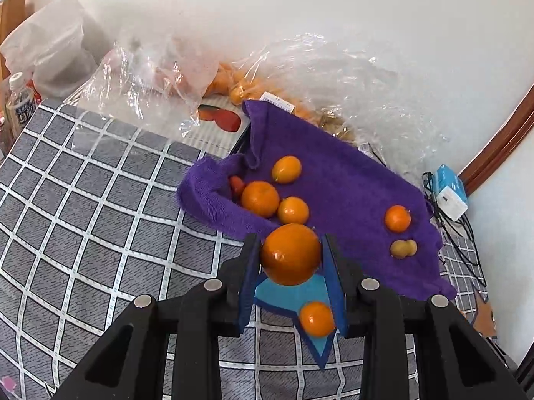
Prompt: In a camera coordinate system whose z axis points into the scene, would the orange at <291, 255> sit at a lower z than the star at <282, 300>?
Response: yes

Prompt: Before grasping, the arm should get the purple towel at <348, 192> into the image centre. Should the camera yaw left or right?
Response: right

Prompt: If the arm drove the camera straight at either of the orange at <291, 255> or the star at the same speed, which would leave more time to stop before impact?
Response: the star

